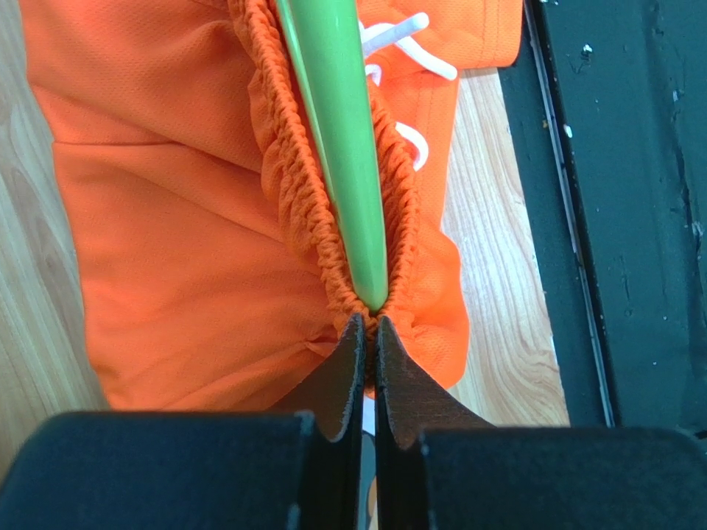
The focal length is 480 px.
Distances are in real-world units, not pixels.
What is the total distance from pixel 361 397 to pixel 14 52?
27.5cm

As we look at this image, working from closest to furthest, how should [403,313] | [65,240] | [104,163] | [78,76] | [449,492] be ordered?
[449,492] → [403,313] → [78,76] → [104,163] → [65,240]

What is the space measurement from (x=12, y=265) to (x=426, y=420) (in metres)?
0.279

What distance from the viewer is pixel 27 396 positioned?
0.923ft

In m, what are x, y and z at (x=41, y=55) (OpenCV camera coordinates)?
(-0.141, -0.095, 0.222)

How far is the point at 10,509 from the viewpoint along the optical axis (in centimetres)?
3.1

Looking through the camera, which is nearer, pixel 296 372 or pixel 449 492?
pixel 449 492

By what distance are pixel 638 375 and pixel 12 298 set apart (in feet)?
1.218

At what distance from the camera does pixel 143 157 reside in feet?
0.778

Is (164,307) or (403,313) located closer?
(403,313)

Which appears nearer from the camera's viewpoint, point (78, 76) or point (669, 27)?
point (78, 76)

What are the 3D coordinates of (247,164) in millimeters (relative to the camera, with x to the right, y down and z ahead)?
(-53, -51, 244)

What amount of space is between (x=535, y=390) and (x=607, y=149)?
14.9 cm

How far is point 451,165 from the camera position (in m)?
0.266

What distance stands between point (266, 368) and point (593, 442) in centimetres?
22.7

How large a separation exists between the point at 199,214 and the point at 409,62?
0.431 feet

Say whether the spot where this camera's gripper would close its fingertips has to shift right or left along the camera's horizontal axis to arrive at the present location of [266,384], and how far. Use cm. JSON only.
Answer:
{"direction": "left", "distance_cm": 5.1}

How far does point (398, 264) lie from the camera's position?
0.488 ft

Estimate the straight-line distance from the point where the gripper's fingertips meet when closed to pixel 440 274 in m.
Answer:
0.096

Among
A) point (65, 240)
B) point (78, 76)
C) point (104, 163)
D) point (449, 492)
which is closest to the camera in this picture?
point (449, 492)

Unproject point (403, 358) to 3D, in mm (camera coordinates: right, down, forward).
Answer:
(12, 21, 108)

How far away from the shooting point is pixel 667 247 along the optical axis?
0.273 m

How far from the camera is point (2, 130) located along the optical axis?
25.8 cm

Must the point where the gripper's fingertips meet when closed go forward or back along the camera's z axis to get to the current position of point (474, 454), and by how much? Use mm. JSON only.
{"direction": "back", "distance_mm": 117}

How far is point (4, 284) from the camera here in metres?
0.271

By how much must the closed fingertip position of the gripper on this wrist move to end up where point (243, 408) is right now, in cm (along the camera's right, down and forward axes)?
(-6.2, 5.3, 9.8)

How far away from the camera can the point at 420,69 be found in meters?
0.241
